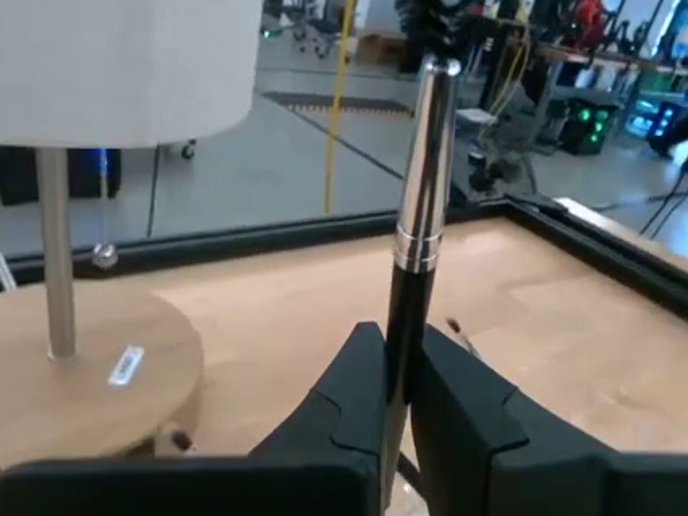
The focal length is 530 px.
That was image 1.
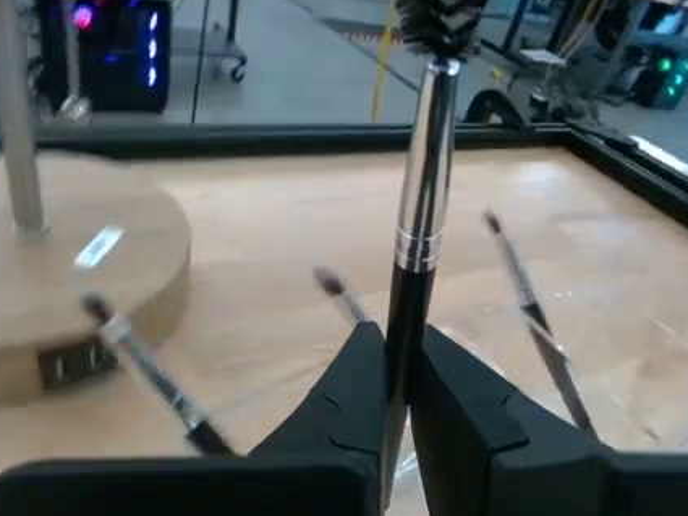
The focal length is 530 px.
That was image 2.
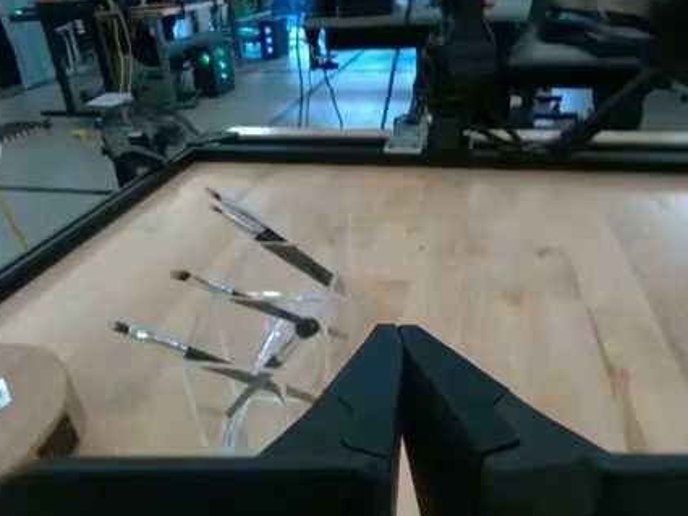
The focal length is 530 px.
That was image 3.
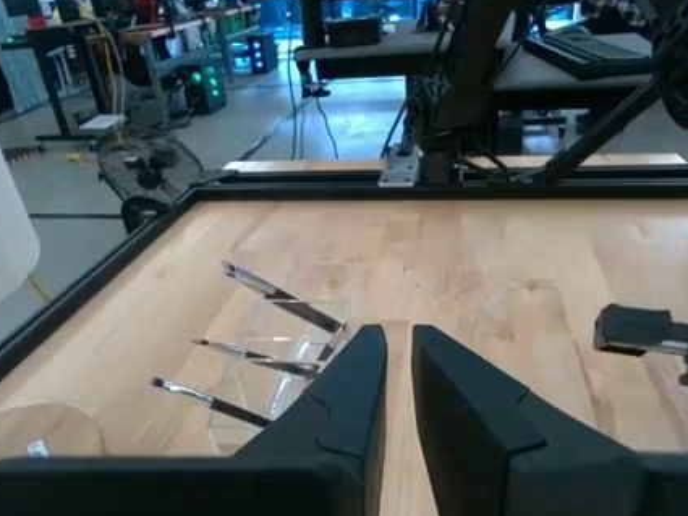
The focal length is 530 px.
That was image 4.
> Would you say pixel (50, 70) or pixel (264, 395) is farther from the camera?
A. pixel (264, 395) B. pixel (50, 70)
B. pixel (50, 70)
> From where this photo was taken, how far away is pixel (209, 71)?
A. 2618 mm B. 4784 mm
B. 4784 mm
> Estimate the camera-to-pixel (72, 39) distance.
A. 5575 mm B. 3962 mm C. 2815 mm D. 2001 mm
B. 3962 mm
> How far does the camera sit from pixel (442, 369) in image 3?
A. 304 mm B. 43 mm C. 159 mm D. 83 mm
D. 83 mm
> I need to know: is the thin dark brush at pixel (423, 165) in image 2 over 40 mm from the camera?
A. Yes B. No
A. Yes
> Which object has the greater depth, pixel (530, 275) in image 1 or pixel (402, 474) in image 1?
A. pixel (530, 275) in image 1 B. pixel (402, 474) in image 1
A. pixel (530, 275) in image 1
